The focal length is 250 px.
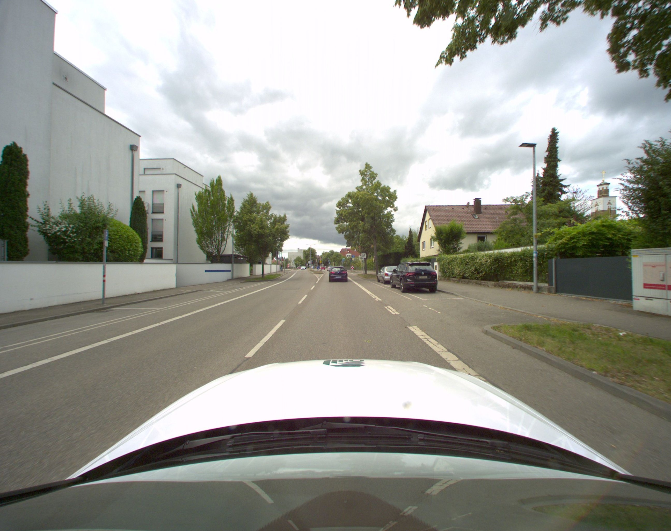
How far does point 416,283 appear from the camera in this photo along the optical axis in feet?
42.2

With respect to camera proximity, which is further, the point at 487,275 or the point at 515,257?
the point at 487,275

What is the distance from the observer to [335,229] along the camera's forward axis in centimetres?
3400

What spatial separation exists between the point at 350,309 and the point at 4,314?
1098cm

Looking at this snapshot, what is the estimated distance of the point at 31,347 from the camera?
16.6 ft

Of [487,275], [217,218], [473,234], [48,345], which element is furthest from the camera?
[473,234]

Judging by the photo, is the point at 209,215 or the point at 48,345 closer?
the point at 48,345

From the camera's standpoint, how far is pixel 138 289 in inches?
528

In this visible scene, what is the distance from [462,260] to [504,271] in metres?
3.00

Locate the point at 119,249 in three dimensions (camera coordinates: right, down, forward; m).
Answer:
(-11.55, -0.73, 13.13)

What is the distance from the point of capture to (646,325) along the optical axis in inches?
209

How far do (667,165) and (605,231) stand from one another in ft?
15.0

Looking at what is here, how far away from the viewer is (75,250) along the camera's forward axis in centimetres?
1060

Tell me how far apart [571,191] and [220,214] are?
35.2 meters

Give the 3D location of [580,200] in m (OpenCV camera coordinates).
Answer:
(12.98, -3.38, 13.60)

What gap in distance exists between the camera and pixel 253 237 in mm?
26273

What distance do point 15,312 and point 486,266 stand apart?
19.3m

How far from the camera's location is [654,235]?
652 cm

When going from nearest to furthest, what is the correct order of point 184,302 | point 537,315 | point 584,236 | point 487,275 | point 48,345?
point 48,345 → point 537,315 → point 584,236 → point 184,302 → point 487,275

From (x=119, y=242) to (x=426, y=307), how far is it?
50.8ft

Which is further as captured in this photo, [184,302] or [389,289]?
[389,289]

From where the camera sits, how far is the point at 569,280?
9.38 metres

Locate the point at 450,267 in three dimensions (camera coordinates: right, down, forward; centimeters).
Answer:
(763, 22, 1742)
